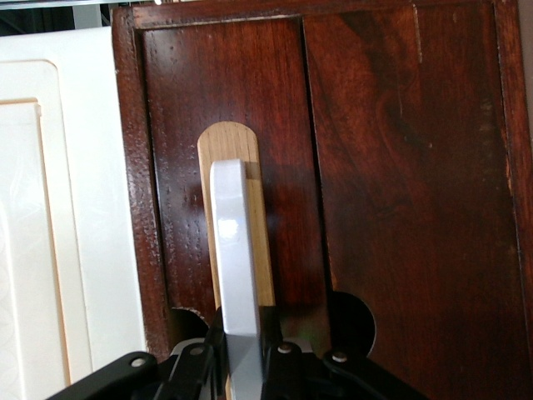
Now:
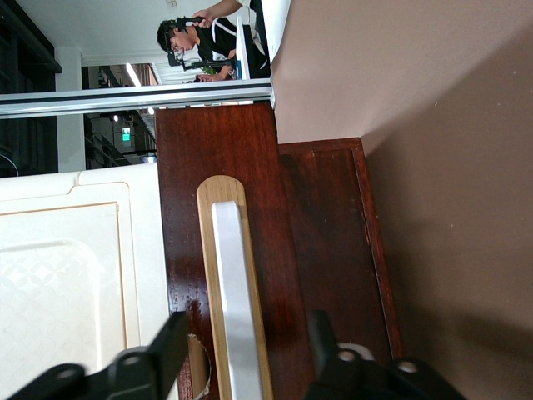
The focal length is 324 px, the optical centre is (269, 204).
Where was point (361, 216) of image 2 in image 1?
[502, 139]
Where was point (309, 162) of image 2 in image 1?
[406, 29]
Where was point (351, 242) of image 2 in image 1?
[478, 189]
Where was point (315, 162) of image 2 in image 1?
[418, 27]
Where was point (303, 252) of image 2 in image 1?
[385, 205]
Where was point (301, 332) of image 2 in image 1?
moved
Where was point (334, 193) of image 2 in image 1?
[452, 93]
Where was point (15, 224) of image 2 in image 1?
out of view
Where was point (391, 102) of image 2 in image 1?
out of view
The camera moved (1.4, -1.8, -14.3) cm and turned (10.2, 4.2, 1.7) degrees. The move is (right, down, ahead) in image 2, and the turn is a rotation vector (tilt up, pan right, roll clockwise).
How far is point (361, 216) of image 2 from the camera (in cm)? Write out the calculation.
In image 1: (502, 139)
Lens distortion: small
With the camera's turn undone = (502, 139) rotated by (-10.2, -4.2, -1.7) degrees = (462, 193)
Shift in x = 462 − 361 = 101 px
Pixels from centre = 462 − 269 = 193 px
Depth = (focal length × move right − pixels from centre × move ahead) ÷ shift = (324 × 1.4 − 193 × (-14.3)) ÷ 101 = (453.6 − (-2759.9)) ÷ 101 = 3213.5 ÷ 101 = 31.8 cm
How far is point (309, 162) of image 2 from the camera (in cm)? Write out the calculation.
In image 1: (406, 29)
Lens distortion: small
With the camera's turn undone = (406, 29) rotated by (-10.2, -4.2, -1.7) degrees = (366, 98)
Shift in y = 98 − 162 = -64 px
Pixels from centre = 98 − 204 = -106 px
Depth = (focal length × move down − pixels from centre × move ahead) ÷ shift = (324 × (-1.8) − (-106) × (-14.3)) ÷ (-64) = (-583.2 − 1515.8) ÷ (-64) = -2099 ÷ (-64) = 32.8 cm
